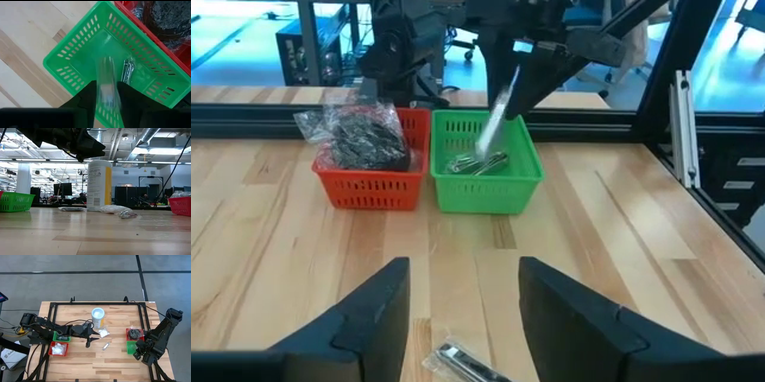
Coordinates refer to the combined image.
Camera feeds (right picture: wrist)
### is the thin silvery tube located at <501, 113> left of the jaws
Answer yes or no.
No

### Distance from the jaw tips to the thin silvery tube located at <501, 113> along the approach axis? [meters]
Roughly 0.319 meters

